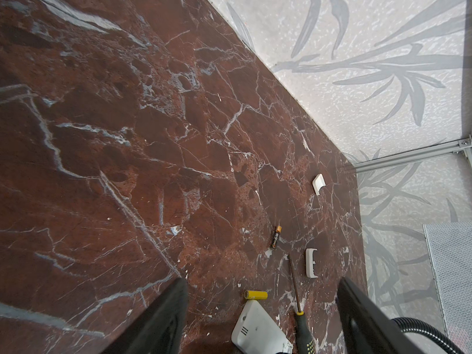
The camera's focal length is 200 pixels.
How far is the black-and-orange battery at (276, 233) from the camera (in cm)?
34.2
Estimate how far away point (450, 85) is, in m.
0.511
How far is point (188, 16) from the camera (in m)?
0.306
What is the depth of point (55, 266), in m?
0.156
